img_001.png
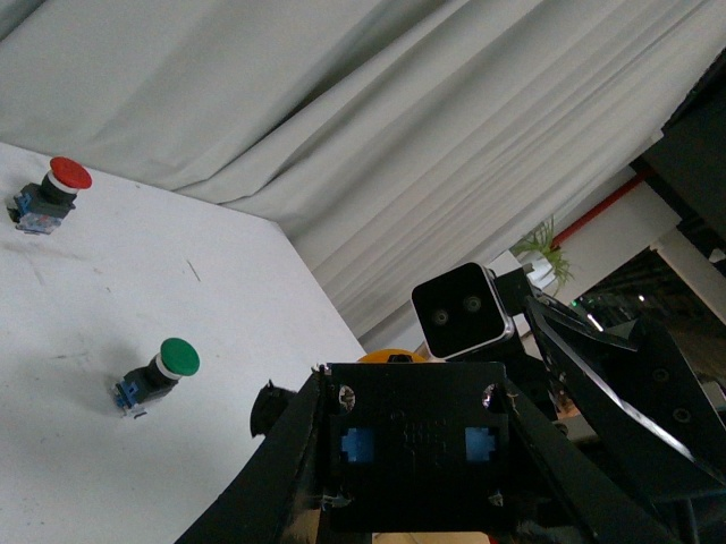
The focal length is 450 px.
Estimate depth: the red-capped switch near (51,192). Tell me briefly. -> Depth: 16.5 inches.
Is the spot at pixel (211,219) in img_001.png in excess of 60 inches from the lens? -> no
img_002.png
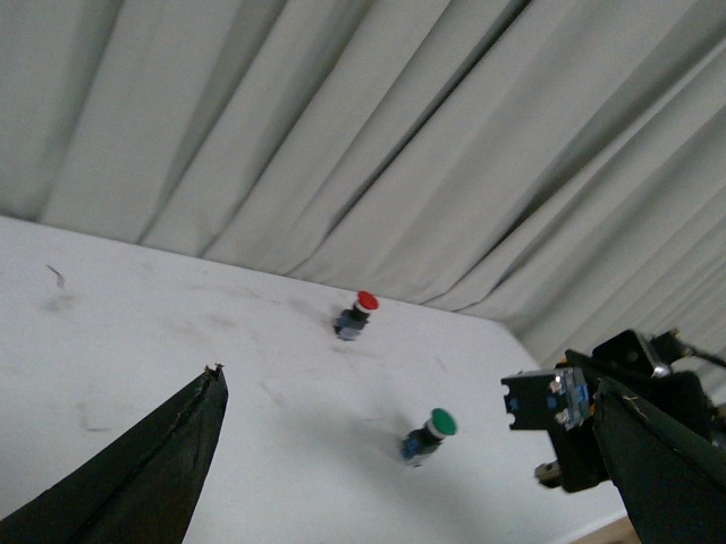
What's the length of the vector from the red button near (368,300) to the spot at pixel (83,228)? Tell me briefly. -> Approximately 15.0 inches.
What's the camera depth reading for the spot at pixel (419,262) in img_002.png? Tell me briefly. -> That's 32.4 inches.
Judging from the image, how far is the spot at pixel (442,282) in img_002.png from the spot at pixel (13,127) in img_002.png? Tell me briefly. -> About 27.1 inches apart.
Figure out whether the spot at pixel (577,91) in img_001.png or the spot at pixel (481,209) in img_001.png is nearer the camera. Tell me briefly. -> The spot at pixel (577,91) in img_001.png, by the look of it.
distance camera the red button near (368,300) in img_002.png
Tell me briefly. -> 26.6 inches, roughly.
